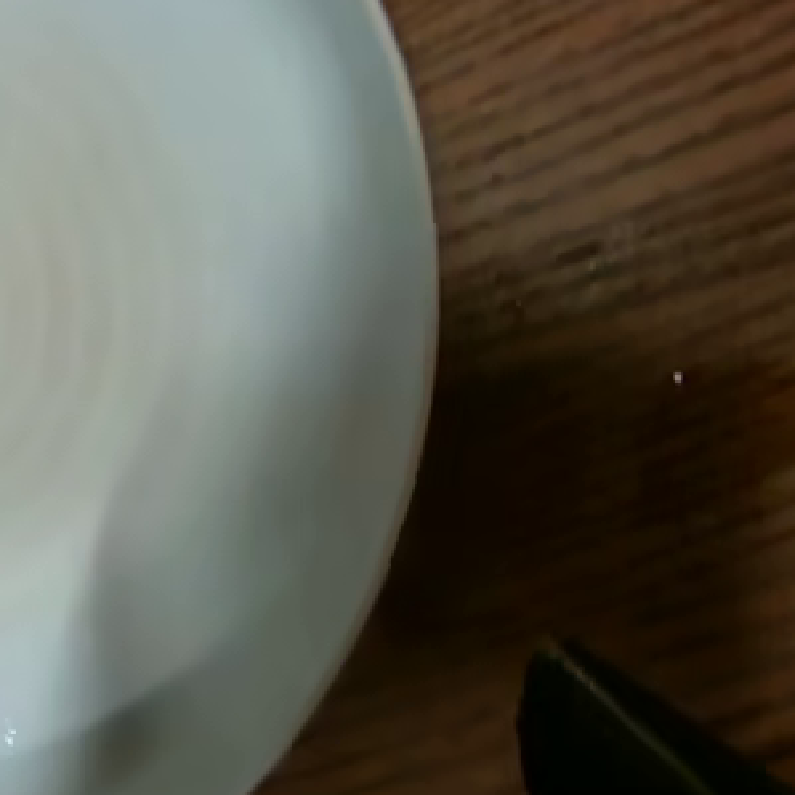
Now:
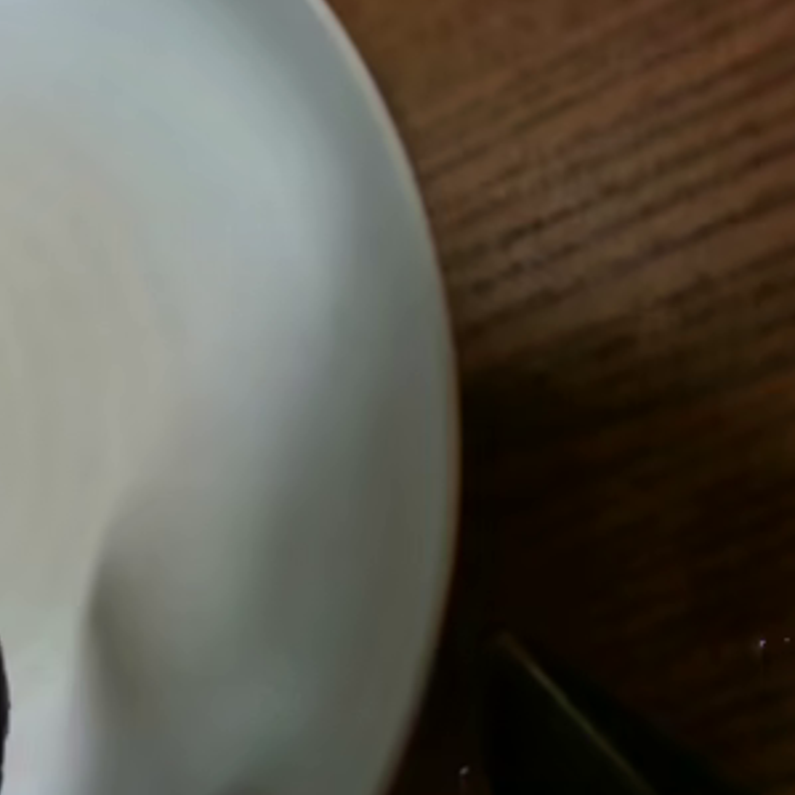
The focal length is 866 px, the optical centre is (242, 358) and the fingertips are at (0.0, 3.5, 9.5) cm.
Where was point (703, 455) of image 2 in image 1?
[657, 353]
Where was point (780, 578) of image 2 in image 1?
[717, 465]
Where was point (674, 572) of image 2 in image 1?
[625, 458]
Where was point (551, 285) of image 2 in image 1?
[528, 197]
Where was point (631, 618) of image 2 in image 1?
[585, 498]
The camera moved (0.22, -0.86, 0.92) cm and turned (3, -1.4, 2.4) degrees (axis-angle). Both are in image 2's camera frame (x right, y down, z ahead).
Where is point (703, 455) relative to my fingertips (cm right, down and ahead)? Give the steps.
In image 1: (657, 353)
Lens distortion: small
With the camera's turn undone = (657, 353) rotated by (-3, 1.4, -2.4) degrees = (684, 381)
Parallax in y = 381 − 455 = -74 px
Pixels from centre = 381 − 358 = 23 px
Depth = (focal length × move down − pixels from centre × move ahead) ÷ parallax = (866 × (-0.86) − 23 × 0.92) ÷ (-74) = (-744.76 − 21.16) ÷ (-74) = -765.92 ÷ (-74) = 10.4 cm
Right of the camera = (x − centre x) × depth ÷ focal length = (703 − 242) × 10.4 ÷ 866 = 5.5 cm
Down from the camera = (y − centre y) × depth ÷ focal length = (455 − 358) × 10.4 ÷ 866 = 1.2 cm
Offset = (right, down, depth) − fingertips = (5.5, 1.2, 10.4) − (0.0, 3.5, 9.5) = (5.5, -2.3, 0.9) cm
Would the fingertips close on that exact spot? no
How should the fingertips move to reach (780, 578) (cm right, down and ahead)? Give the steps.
In image 1: (717, 465)
Lens distortion: small
With the camera's turn undone = (717, 465) rotated by (-3, 1.4, -2.4) degrees = (754, 492)
Parallax in y = 492 − 578 = -86 px
Pixels from centre = 492 − 358 = 134 px
Depth = (focal length × move down − pixels from centre × move ahead) ÷ parallax = (866 × (-0.86) − 134 × 0.92) ÷ (-86) = (-744.76 − 123.28) ÷ (-86) = -868.04 ÷ (-86) = 10.1 cm
Right of the camera = (x − centre x) × depth ÷ focal length = (780 − 242) × 10.1 ÷ 866 = 6.3 cm
Down from the camera = (y − centre y) × depth ÷ focal length = (578 − 358) × 10.1 ÷ 866 = 2.6 cm
Offset = (right, down, depth) − fingertips = (6.3, 2.6, 10.1) − (0.0, 3.5, 9.5) = (6.3, -0.9, 0.6) cm
Would the fingertips close on that exact spot? no
